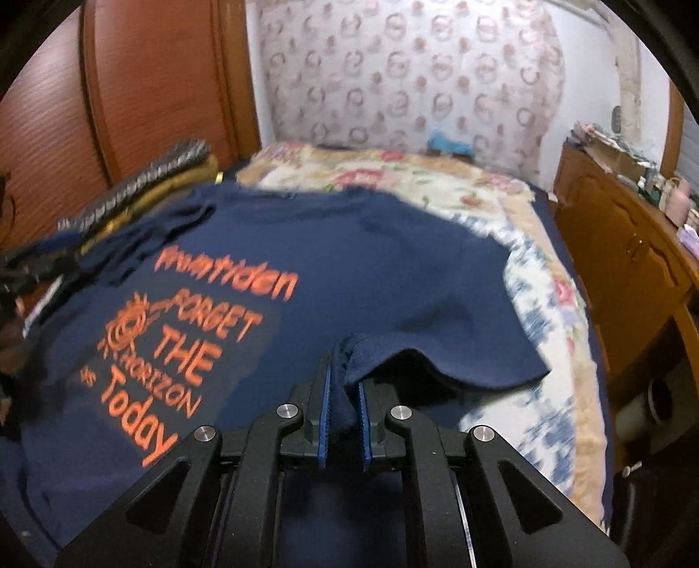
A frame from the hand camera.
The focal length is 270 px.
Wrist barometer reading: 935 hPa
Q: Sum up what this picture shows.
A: Dark gripper fingers pinch a navy printed shirt laid over a bed in a bedroom.
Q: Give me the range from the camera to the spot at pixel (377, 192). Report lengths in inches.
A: Approximately 12.0 inches.
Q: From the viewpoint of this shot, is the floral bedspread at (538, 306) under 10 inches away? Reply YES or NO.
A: YES.
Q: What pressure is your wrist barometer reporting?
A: My wrist barometer is reporting 935 hPa.
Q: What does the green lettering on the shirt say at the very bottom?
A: The lettering is orange; it says "Today".
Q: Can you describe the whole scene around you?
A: A dark navy shirt with printed lettering is spread out on a bed with floral covers, and dark gripper fingers are holding part of it in the foreground. A pale patterned panel stands behind the bed, with wooden panelling to the left. On the right is a wooden cabinet with assorted items on top.
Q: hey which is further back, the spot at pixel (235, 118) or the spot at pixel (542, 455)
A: The farther one is the spot at pixel (235, 118).
